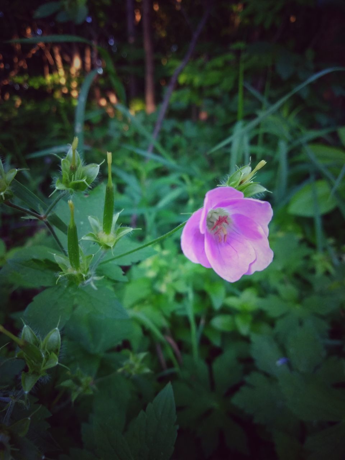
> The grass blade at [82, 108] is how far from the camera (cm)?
21.4 centimeters
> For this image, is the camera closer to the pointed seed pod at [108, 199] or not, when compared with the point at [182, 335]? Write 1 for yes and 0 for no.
1
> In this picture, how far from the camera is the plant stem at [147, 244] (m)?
0.101 meters
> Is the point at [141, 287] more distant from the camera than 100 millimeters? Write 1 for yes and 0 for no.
1
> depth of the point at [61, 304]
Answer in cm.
10.7 centimeters
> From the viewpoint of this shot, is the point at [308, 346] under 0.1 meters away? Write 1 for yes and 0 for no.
0
